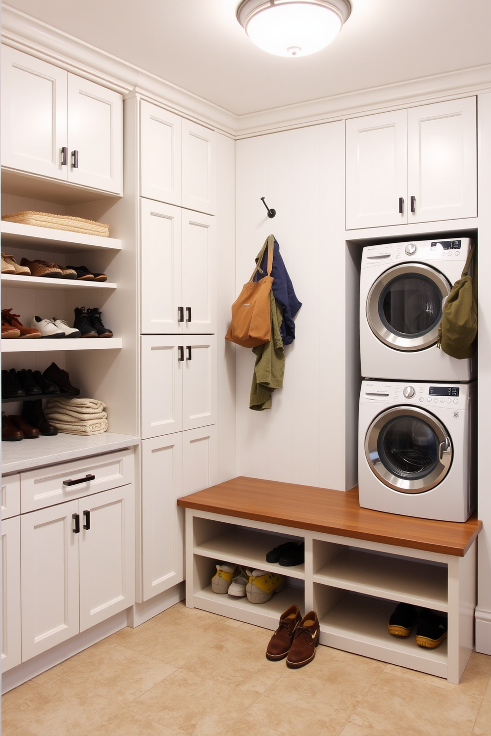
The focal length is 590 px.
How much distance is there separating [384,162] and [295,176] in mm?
514

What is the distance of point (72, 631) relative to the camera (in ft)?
8.09

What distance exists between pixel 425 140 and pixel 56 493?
91.6 inches

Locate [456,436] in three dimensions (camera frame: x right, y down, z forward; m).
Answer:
(0.94, 0.30, 2.62)

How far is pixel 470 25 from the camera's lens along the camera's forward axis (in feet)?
7.50

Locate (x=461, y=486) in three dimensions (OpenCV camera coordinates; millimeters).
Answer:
(951, 525, 2596)

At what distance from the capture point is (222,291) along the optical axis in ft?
10.9

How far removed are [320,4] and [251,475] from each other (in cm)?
237

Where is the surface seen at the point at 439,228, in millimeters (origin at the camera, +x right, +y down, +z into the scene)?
(918, -658, 2781)

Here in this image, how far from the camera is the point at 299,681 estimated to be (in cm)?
236

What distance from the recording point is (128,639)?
2.69 m

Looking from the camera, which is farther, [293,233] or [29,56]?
[293,233]

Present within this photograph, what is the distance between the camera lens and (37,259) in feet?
9.62

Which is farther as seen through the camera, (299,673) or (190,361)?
(190,361)

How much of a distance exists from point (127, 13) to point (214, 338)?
1585 mm

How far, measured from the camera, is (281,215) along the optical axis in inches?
129

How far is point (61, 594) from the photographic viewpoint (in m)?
2.42

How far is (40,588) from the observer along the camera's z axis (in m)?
2.33

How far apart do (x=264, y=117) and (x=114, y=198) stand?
101 cm

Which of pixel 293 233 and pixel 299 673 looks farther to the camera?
pixel 293 233

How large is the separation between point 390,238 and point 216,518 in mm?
1696
